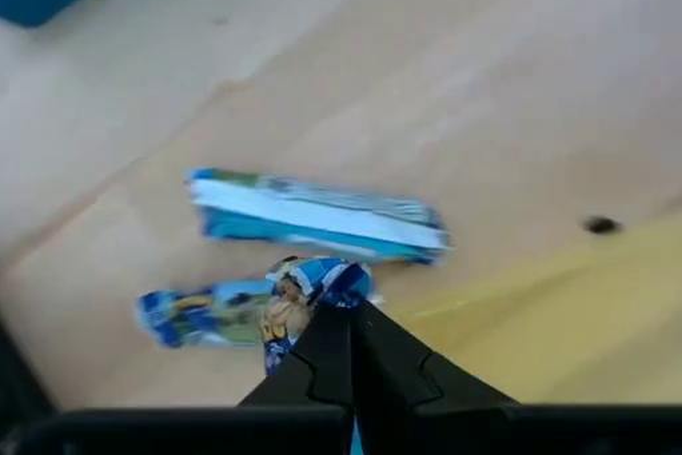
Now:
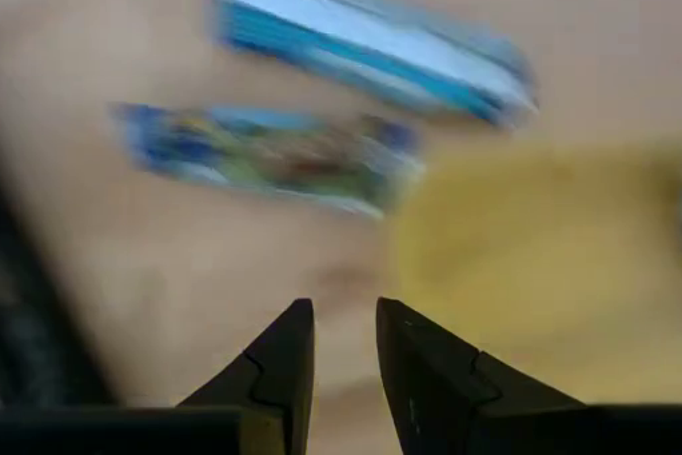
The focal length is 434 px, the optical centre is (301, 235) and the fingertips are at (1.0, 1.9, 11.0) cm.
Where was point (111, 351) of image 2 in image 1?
out of view
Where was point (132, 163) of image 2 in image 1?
[151, 340]
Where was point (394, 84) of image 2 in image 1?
[349, 250]
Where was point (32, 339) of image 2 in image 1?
out of view
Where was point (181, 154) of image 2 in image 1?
[192, 325]
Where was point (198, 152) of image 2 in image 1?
[204, 322]
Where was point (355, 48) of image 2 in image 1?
[319, 231]
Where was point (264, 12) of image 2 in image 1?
[249, 215]
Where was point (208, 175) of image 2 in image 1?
[215, 339]
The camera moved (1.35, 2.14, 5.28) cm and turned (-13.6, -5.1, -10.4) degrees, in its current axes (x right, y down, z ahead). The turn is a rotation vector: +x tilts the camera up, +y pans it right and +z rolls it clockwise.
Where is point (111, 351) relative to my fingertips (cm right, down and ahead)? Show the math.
Match in image 1: out of view, so can't triangulate
Depth by eye ≈ 26.0 cm
Right of the camera = (x − centre x) × depth ÷ focal length = (111 − 301) × 26.0 ÷ 434 = -11.4 cm
Down from the camera = (y − centre y) × depth ÷ focal length = (351 − 235) × 26.0 ÷ 434 = 6.9 cm
Offset = (right, down, depth) − fingertips = (-11.4, 6.9, 26.0) − (1.0, 1.9, 11.0) = (-12.4, 5.0, 15.0) cm
If I closed now, would that point be between the fingertips? no
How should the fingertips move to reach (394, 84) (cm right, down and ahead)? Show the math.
Match in image 1: (349, 250)
Lens distortion: small
Without the rotation = (349, 250) rotated by (13.6, 5.1, 10.4) degrees = (396, 158)
Shift in y = 158 − 84 = 74 px
Pixels from centre = 158 − 235 = -77 px
Depth = (focal length × move down − pixels from centre × move ahead) ÷ shift = (434 × 2.14 − (-77) × 5.28) ÷ 74 = (928.76 − (-406.56)) ÷ 74 = 1335.32 ÷ 74 = 18.0 cm
Right of the camera = (x − centre x) × depth ÷ focal length = (394 − 301) × 18.0 ÷ 434 = 3.9 cm
Down from the camera = (y − centre y) × depth ÷ focal length = (84 − 235) × 18.0 ÷ 434 = -6.3 cm
Offset = (right, down, depth) − fingertips = (3.9, -6.3, 18.0) − (1.0, 1.9, 11.0) = (2.9, -8.2, 7.0) cm
If I closed now, would that point be between the fingertips? no
